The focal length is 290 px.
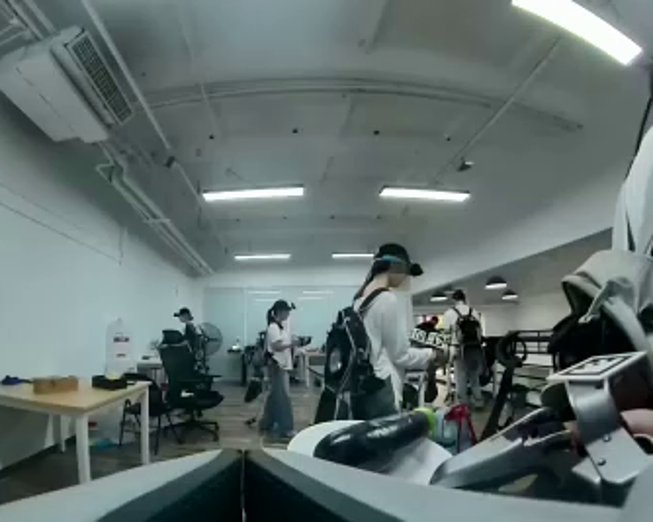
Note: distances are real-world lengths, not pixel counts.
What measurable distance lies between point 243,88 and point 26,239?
93.62 inches

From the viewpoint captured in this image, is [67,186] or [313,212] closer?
[67,186]

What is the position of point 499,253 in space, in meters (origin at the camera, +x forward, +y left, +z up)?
(5.675, -3.335, 0.213)

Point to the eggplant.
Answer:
(368, 436)

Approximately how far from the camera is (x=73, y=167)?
2337 millimetres

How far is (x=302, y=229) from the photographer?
6575 millimetres

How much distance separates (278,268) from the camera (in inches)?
246.06

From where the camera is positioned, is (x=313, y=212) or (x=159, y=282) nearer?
(x=159, y=282)

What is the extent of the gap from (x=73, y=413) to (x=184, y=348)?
84.48 inches

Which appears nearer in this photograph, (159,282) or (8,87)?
(8,87)

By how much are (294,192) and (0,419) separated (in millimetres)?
3792

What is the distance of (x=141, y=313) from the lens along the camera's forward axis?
3938 mm

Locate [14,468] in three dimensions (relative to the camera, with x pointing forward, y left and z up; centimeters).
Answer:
(105.1, 223.2, -152.4)

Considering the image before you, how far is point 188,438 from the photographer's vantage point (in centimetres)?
247.3

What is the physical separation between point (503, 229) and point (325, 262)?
3598 mm

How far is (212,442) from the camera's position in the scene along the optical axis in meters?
2.486

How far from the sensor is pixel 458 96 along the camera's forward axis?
302.0 centimetres

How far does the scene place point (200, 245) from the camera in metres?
5.969
